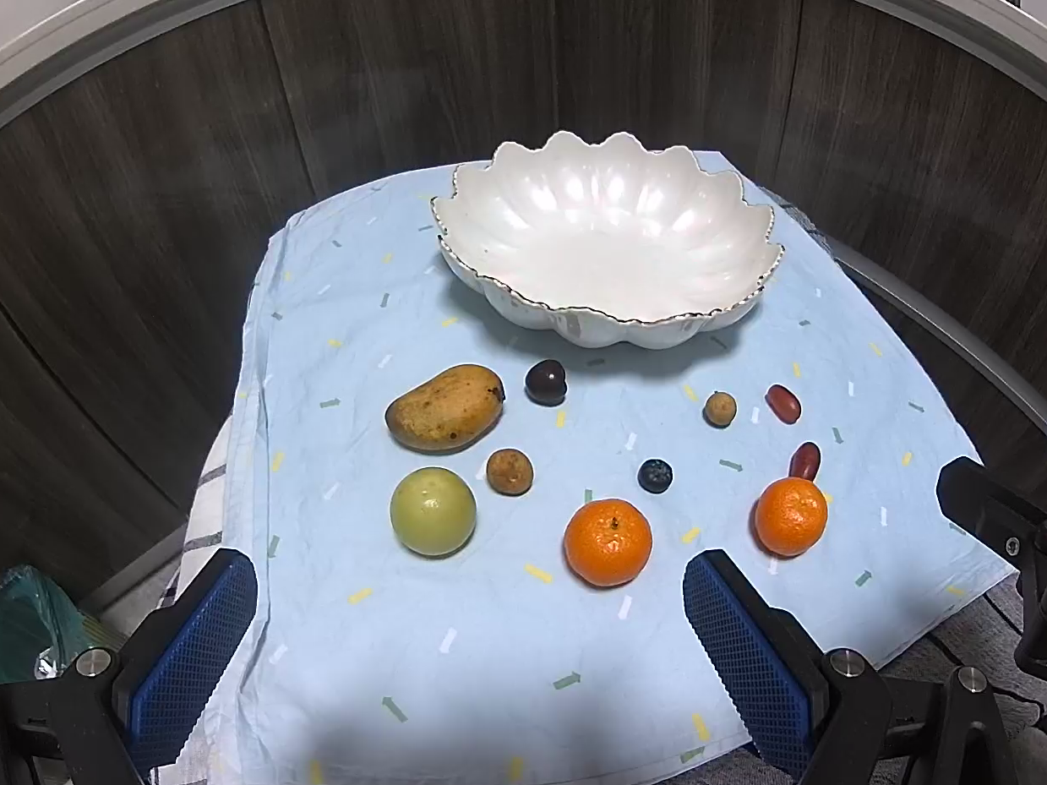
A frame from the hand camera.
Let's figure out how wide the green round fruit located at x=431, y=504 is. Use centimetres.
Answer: Around 4.5 cm.
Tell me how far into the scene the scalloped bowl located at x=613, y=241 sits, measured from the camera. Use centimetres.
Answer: Around 44.7 cm.
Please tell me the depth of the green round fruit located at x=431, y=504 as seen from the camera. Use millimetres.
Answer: Around 264 mm.
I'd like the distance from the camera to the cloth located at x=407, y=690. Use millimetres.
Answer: Around 236 mm.
